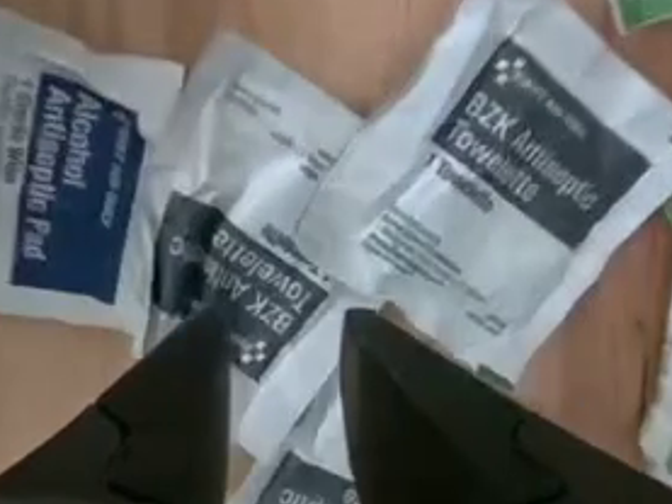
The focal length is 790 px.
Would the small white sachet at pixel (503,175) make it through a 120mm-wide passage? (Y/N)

Y

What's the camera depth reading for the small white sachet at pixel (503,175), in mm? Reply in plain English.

The depth of the small white sachet at pixel (503,175) is 131mm.

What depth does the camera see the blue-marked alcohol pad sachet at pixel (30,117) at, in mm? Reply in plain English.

The estimated depth of the blue-marked alcohol pad sachet at pixel (30,117) from the camera is 126mm.

